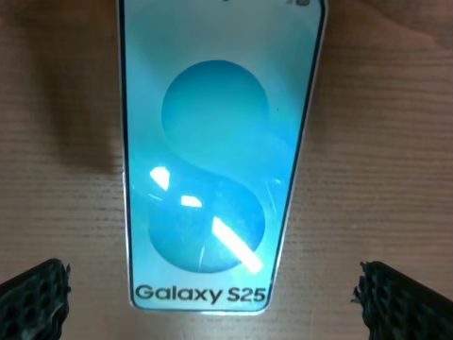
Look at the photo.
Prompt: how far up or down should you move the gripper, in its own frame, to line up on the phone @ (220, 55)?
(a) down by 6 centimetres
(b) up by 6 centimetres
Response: b

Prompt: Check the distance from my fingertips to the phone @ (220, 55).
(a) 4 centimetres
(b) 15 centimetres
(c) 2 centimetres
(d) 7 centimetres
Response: d

